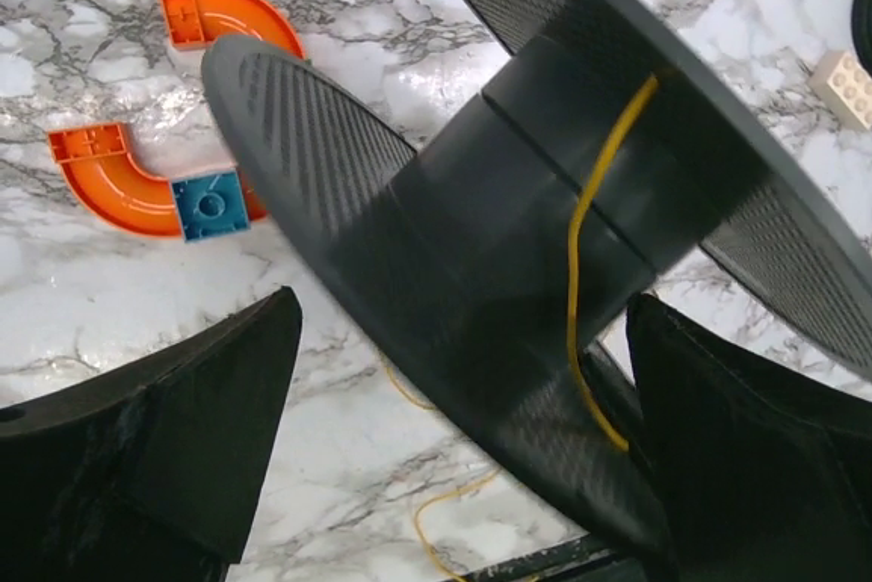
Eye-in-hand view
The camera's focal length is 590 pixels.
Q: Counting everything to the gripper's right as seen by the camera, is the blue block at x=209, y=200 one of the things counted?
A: no
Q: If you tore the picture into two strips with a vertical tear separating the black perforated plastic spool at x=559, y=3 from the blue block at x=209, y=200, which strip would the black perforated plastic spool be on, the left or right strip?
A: right
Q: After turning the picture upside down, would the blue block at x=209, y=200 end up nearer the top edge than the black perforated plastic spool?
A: yes
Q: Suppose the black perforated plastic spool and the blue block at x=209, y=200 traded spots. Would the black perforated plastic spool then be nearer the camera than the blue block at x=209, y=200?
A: no
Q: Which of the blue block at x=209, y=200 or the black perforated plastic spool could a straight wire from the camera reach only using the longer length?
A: the blue block
